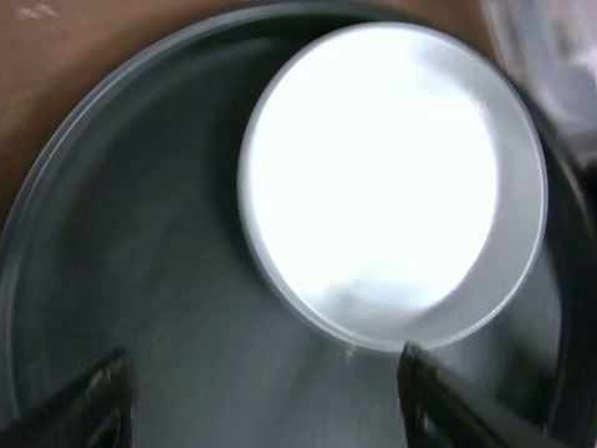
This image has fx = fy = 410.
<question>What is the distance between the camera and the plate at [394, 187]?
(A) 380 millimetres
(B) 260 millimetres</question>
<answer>(B)</answer>
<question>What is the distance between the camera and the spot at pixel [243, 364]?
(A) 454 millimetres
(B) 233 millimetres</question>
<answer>(B)</answer>
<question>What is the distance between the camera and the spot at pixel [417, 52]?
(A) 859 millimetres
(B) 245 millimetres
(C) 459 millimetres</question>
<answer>(B)</answer>
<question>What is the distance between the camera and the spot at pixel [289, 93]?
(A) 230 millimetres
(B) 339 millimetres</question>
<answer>(A)</answer>
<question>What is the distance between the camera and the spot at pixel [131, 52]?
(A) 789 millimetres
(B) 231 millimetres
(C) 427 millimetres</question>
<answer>(B)</answer>
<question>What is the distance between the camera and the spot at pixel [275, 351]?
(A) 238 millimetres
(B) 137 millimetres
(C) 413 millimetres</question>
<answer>(A)</answer>
